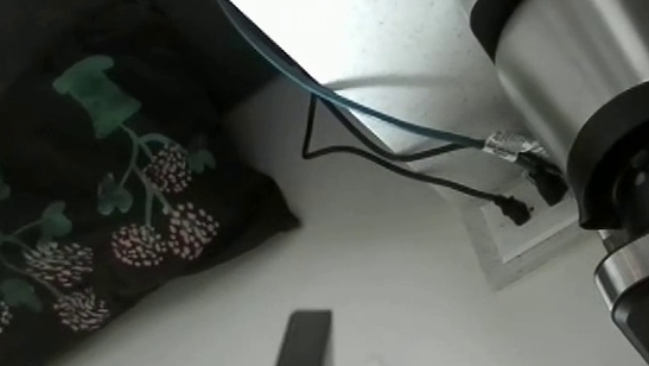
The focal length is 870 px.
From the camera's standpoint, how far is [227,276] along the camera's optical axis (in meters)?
1.160

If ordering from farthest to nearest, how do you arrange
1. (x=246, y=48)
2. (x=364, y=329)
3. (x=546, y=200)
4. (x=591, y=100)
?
(x=246, y=48)
(x=364, y=329)
(x=546, y=200)
(x=591, y=100)

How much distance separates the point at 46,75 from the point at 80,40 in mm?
63

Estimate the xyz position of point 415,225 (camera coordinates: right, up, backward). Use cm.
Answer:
(10.8, -5.0, -101.0)

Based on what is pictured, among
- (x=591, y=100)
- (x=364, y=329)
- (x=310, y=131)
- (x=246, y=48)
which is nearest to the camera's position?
(x=591, y=100)

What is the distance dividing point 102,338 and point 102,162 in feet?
0.930

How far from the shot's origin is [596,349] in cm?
81.0

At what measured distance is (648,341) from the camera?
54.3 centimetres

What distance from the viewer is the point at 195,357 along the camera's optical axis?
3.690 feet

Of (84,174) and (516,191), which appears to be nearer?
(516,191)

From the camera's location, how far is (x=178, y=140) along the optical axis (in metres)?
1.101

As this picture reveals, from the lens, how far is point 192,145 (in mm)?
1104

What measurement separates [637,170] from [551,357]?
0.998 ft

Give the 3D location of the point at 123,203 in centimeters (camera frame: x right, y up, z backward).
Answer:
(-24.3, -2.7, -108.9)

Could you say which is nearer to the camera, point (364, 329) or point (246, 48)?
point (364, 329)

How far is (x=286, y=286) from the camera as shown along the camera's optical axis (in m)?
1.088

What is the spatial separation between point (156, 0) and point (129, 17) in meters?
0.039

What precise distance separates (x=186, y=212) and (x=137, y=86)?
0.170 meters

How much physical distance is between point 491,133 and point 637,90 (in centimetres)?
26.8

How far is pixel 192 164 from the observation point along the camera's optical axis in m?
1.095

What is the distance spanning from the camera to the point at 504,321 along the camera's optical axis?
2.887 feet

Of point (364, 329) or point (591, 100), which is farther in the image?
point (364, 329)

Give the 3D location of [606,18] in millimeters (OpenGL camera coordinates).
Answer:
(219, 127, -669)
